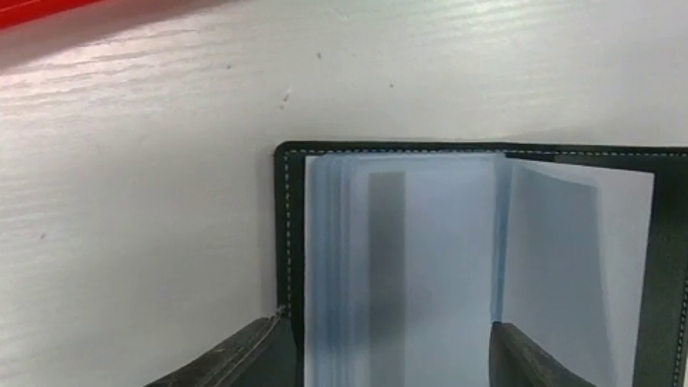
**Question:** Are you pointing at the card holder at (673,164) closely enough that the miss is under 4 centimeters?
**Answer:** No.

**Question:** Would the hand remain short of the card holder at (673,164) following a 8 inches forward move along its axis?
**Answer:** No.

